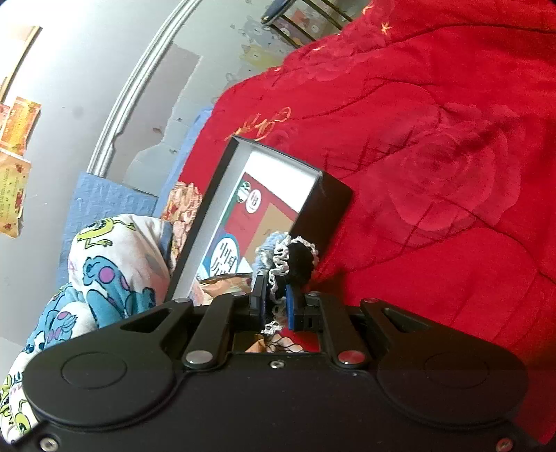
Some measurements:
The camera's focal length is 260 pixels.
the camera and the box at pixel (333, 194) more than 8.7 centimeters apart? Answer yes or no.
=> Yes
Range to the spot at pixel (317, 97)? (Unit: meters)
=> 0.288 meters
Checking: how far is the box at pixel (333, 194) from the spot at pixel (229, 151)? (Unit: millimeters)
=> 217 millimeters
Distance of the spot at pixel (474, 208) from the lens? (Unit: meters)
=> 0.120 meters
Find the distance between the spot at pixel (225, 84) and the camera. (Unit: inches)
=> 45.4 inches
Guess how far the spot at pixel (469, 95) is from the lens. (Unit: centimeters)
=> 13.6 centimeters
